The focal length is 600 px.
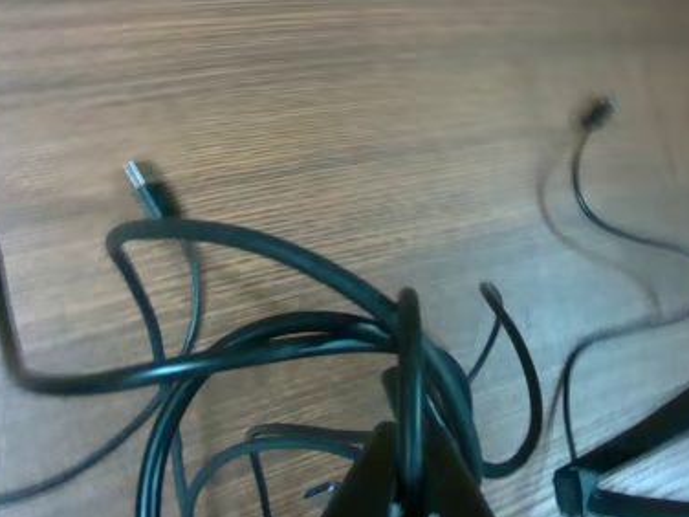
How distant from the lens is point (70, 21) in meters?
0.288

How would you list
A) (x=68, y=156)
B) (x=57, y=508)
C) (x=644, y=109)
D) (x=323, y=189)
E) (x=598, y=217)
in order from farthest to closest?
(x=644, y=109) → (x=598, y=217) → (x=323, y=189) → (x=68, y=156) → (x=57, y=508)

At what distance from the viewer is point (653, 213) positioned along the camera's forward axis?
0.367 m

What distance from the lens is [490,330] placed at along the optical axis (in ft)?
1.053

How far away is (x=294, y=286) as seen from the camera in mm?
296

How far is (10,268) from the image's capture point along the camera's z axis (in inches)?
10.44

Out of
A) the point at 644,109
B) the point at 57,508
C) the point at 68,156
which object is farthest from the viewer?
the point at 644,109

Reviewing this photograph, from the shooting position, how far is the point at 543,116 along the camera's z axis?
355mm

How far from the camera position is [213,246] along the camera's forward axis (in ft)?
0.947

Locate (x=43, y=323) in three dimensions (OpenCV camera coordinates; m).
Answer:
(-0.125, 0.027, 0.265)

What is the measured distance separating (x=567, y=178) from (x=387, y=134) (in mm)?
118

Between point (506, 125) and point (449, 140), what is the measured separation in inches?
1.61

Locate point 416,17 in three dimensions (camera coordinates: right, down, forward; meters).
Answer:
(0.043, -0.141, 0.341)

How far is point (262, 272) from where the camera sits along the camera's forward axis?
0.293m

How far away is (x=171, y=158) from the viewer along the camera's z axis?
29.0 centimetres

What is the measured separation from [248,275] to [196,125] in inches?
3.03

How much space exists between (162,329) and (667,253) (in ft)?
1.003

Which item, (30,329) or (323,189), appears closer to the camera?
(30,329)

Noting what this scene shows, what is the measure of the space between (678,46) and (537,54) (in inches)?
5.05

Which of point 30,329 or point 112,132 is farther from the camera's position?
point 112,132

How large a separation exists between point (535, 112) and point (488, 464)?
0.208 metres

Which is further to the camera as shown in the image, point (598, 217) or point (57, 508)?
point (598, 217)

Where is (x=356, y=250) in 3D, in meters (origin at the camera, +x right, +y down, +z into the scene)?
(0.007, -0.004, 0.308)
